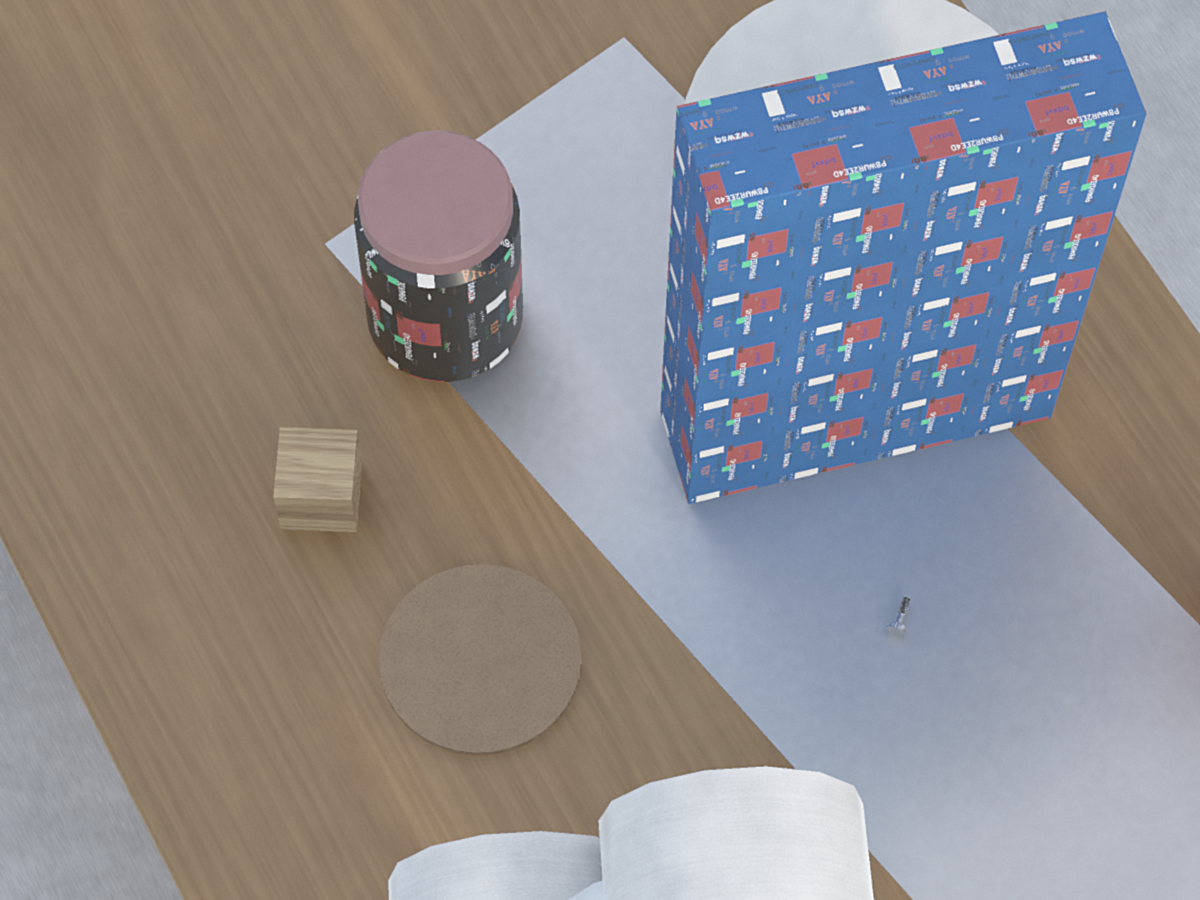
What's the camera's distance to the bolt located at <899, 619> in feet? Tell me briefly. Looks like 4.9 feet.
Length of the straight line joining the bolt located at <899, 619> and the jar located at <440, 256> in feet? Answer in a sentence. It's about 1.0 feet.
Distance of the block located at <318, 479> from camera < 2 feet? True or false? False.
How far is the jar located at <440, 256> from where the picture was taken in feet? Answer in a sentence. That's 4.8 feet.
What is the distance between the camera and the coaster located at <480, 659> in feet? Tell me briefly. Roughly 4.9 feet.
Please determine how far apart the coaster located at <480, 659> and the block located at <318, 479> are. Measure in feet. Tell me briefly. About 0.4 feet, straight-line.
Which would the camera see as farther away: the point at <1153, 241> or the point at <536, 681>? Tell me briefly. Probably the point at <1153, 241>.
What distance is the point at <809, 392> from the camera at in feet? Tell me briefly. 4.8 feet.
